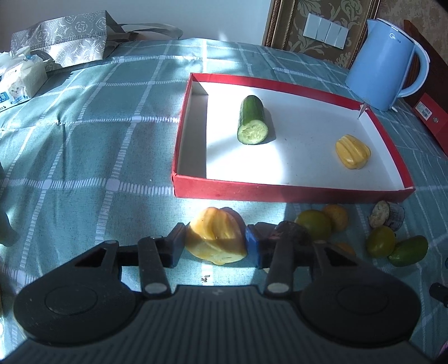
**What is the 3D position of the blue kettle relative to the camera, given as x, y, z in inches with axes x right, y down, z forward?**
[15.5, -10.5, 13.2]

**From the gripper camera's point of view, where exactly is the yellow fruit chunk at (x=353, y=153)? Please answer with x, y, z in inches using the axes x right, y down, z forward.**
[7.0, -1.2, 9.0]

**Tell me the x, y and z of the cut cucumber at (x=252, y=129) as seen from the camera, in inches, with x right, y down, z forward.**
[1.5, -2.0, 8.6]

